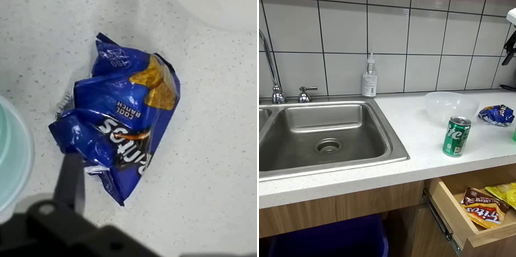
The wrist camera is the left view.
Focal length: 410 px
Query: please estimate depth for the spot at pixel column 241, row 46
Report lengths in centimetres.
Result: around 41.8 cm
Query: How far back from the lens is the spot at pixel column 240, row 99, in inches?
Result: around 17.9 in
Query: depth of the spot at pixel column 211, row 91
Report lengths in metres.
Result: around 0.431 m
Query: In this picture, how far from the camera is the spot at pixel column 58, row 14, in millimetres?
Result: around 318 mm
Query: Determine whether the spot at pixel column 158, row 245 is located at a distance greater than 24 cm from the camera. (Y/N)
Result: Y
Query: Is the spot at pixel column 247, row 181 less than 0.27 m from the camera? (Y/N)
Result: N
